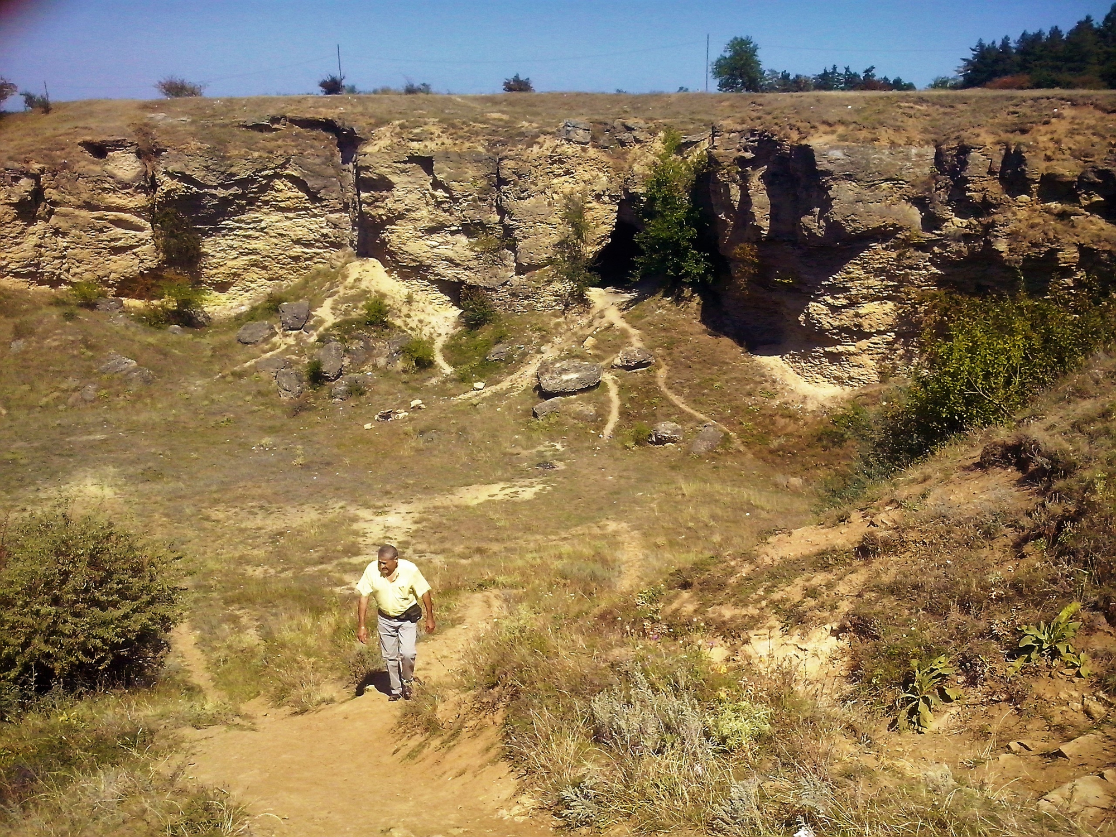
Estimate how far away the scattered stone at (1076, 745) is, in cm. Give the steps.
Endpoints: (1050, 753), (1101, 742)
Physical size ≈ 33.1 cm
Size in the image = √((1101 − 1050)² + (753 − 742)²) = 52 px
Focal length ≈ 770 px
Depth = focal length × physical size ÷ size in the image = 770 × 33.1 ÷ 52 = 490.1 cm
